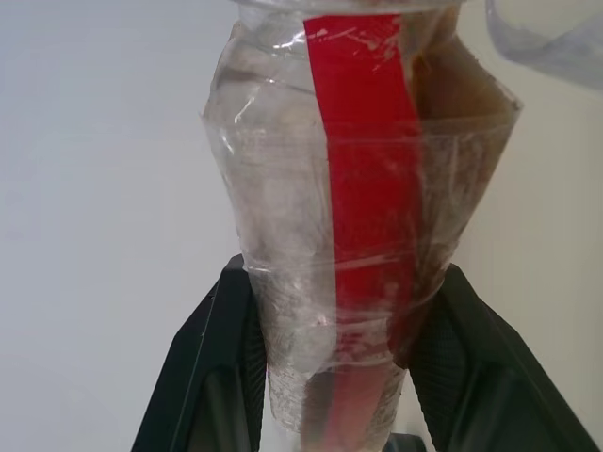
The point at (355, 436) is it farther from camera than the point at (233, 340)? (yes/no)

yes

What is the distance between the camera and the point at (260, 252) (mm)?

roughly 65 mm

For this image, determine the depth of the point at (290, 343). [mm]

roughly 71 mm

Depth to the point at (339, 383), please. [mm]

roughly 74 mm

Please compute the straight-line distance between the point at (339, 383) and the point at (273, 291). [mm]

roughly 25 mm

